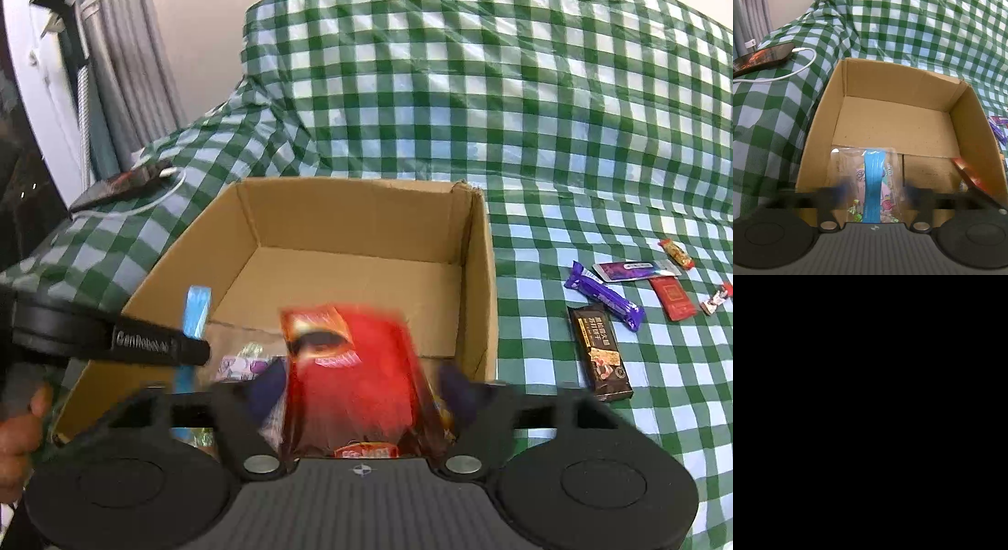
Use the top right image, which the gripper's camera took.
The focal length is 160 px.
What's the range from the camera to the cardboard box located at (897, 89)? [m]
0.323 metres from the camera.

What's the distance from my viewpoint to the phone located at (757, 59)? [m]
It's 0.200 metres away.

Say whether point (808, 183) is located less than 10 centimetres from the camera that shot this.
no

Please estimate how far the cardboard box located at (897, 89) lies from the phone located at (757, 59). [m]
Around 0.289 metres, point to point.

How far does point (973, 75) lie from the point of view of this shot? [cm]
Roughly 48.4 centimetres.

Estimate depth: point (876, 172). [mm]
Around 246 millimetres.

